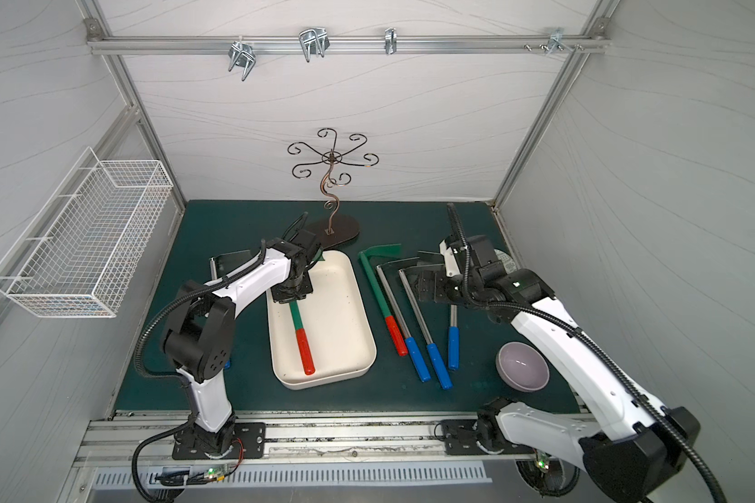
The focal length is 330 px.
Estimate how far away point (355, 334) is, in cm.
91.4
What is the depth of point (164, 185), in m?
0.79
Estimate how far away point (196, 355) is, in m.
0.48
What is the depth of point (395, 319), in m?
0.93
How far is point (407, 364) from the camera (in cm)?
86.8
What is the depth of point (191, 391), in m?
0.56
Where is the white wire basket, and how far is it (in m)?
(110, 211), 0.777 m
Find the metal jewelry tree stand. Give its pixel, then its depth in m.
(330, 156), 0.909 m
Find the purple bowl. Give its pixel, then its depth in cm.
(527, 368), 83.6 cm
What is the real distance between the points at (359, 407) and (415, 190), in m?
0.77
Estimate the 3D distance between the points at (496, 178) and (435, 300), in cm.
72.7
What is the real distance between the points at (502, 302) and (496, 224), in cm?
76.8
